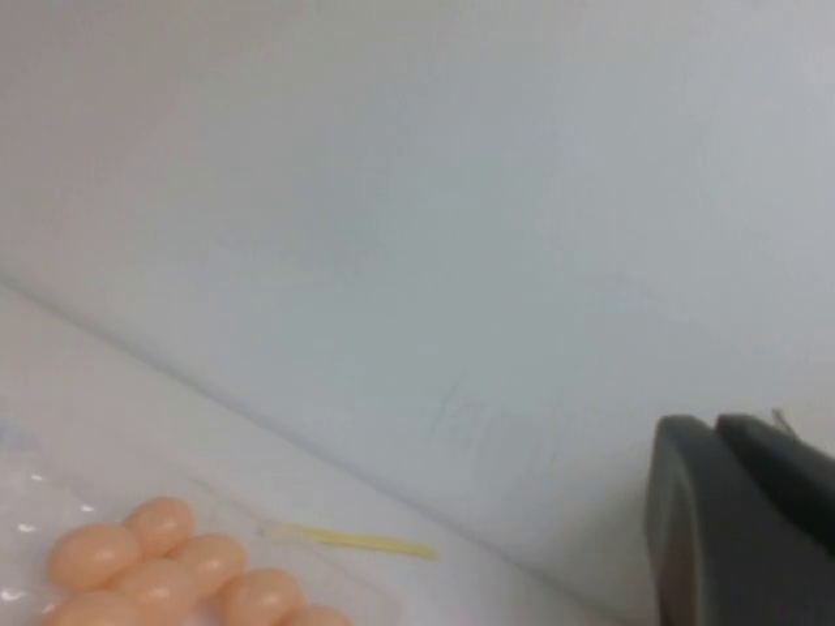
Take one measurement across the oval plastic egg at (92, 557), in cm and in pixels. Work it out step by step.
Actual size ~ 3.9 cm
Opposite edges: (73, 531), (108, 580)
Size in pixels = sqrt((108 - 73)**2 + (580 - 531)**2) = 60 px
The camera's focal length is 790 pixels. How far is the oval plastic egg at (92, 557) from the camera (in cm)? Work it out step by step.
Distance = focal length * actual size / size in pixels = 790 * 3.9 / 60 = 51.4 cm
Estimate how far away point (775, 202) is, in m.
0.65
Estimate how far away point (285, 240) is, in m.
0.81
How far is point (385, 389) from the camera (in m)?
0.81
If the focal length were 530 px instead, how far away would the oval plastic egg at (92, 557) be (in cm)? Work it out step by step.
Distance = focal length * actual size / size in pixels = 530 * 3.9 / 60 = 34.5 cm
